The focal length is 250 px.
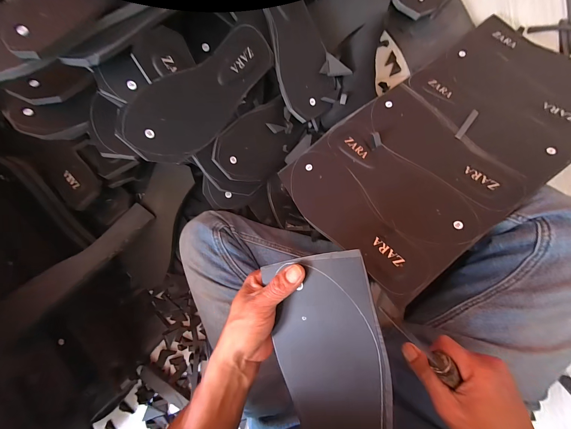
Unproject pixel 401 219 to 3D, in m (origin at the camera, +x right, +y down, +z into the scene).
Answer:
(0.158, 0.007, 0.339)

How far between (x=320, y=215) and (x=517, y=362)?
295 millimetres

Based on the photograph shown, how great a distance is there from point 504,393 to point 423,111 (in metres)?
0.375

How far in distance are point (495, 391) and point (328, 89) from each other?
1.495 feet

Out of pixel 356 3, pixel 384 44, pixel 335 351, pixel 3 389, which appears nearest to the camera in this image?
pixel 335 351

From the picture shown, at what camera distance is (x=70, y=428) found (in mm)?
386

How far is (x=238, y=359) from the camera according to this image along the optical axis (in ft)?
0.805

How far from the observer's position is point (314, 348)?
23.3 centimetres

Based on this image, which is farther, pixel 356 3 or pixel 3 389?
pixel 356 3

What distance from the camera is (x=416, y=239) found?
32.3 centimetres

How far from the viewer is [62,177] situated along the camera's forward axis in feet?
1.501

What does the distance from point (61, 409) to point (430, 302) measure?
1.932 ft

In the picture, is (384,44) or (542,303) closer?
(542,303)

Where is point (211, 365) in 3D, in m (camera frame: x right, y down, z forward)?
(-0.074, 0.152, 0.249)

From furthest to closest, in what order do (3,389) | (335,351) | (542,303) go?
(3,389) → (542,303) → (335,351)

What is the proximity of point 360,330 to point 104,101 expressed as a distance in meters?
0.459

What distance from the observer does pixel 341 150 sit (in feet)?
1.315

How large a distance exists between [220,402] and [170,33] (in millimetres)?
448

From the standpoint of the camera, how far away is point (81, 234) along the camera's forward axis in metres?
0.467

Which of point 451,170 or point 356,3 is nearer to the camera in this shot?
point 451,170

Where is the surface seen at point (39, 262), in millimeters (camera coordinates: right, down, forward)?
(-482, 95, 485)

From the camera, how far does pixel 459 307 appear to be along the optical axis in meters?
0.329

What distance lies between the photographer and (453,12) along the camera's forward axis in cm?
47.6
